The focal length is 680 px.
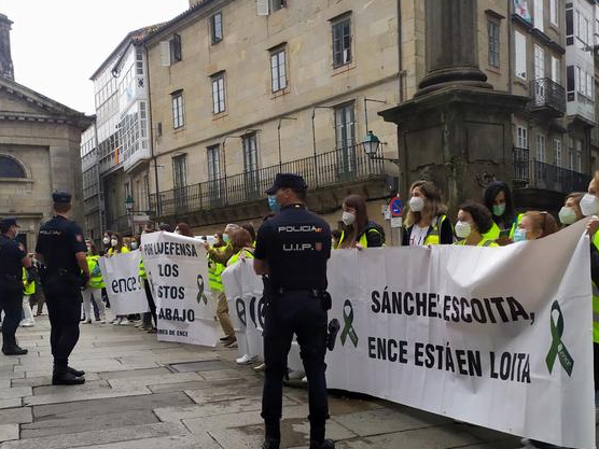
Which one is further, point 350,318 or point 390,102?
point 390,102

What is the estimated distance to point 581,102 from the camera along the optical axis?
3142 cm

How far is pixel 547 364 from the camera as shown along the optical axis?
3869 millimetres

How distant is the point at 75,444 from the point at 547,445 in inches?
126

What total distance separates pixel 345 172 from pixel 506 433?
20.1 meters

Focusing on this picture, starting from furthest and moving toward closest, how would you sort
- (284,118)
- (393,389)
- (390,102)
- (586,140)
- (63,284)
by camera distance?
(586,140)
(284,118)
(390,102)
(63,284)
(393,389)

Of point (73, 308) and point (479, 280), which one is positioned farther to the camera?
point (73, 308)

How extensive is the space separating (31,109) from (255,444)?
4138cm

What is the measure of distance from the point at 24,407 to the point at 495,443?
4008 millimetres

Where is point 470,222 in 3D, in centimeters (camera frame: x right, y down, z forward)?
(137, -2, 538)

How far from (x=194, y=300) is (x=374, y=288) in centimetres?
439

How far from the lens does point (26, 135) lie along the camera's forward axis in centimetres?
4175

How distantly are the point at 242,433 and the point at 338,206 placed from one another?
1998 centimetres

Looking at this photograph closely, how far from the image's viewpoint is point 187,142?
34337 mm

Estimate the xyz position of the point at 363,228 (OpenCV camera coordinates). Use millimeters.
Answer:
(585, 39, 6166)

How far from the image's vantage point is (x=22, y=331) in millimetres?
12883

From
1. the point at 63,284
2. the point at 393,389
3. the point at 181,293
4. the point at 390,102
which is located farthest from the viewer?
the point at 390,102

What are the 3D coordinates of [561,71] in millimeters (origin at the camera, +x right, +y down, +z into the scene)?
(12185, -7110, 30888)

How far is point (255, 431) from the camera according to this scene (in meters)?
5.05

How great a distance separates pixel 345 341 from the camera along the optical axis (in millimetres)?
5899

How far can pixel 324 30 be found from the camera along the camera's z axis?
25703mm

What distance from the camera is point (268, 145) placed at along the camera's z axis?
94.8ft

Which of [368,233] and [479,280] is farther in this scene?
[368,233]
